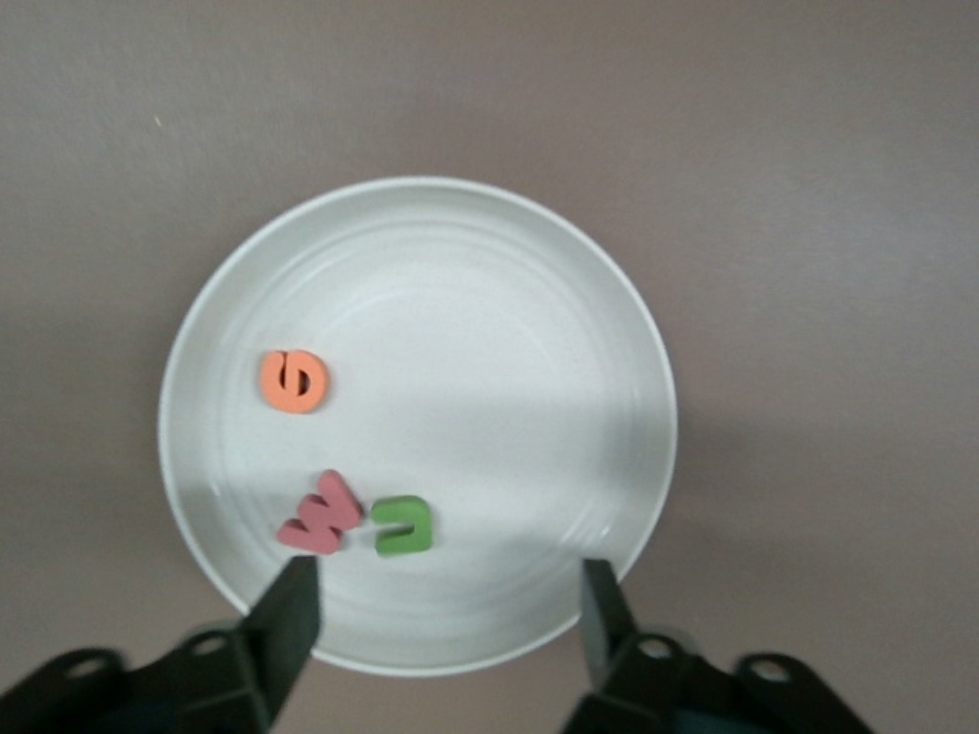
Prompt: sideways move needed to align with the round cream-beige plate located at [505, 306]?
Response: Right 0.7in.

Prompt: Forward distance along the gripper's axis, fingertips to the round cream-beige plate?
[A] 1.8in
[B] 3.5in
Response: B

Prompt: Compute the up-down displacement of the round cream-beige plate from the gripper's pointing axis in the tool frame.
[A] down 3.0in
[B] up 3.0in
Response: B

